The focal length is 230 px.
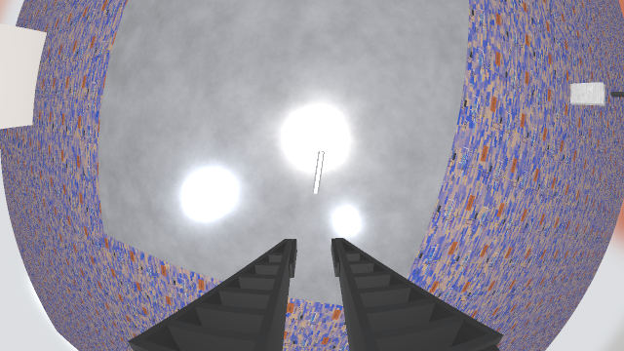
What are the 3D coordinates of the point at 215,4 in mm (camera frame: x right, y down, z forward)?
(-162, -289, 296)

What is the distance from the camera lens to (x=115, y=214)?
0.38 meters

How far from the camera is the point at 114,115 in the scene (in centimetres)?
33.7

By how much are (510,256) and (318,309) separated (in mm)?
1399

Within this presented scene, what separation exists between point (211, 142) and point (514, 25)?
175.3 cm

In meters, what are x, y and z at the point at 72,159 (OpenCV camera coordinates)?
(-1.773, -0.119, 1.069)

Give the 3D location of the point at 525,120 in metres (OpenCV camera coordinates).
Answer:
(1.300, -0.336, 0.972)

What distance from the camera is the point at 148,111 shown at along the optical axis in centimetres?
33.6

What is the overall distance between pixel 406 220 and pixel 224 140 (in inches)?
12.83

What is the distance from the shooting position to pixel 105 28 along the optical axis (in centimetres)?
88.0

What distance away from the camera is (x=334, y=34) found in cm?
30.9

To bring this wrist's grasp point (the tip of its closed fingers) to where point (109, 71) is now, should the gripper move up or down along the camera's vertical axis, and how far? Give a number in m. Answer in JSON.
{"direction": "up", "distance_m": 0.251}

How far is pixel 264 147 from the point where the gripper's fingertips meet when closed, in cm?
25.1

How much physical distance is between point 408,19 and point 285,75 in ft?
0.73

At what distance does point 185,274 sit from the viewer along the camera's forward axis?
121.0 centimetres

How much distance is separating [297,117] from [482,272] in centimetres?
162.7

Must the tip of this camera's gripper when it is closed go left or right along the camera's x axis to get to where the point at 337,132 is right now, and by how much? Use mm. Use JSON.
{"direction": "right", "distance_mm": 37}

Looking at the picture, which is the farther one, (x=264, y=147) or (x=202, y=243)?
(x=202, y=243)

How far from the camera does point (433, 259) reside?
115.8cm

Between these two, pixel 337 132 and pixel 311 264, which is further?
pixel 311 264

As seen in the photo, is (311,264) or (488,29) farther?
(488,29)

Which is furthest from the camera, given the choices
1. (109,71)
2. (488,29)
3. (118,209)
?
(488,29)

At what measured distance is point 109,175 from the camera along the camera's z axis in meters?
0.36

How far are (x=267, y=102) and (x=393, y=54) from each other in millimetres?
210

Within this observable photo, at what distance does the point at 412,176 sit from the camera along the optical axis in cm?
35.4

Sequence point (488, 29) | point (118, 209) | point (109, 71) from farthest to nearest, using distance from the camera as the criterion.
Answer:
point (488, 29) → point (118, 209) → point (109, 71)

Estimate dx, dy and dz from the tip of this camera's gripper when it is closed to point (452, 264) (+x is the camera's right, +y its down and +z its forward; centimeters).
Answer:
(85.6, 50.6, 104.6)
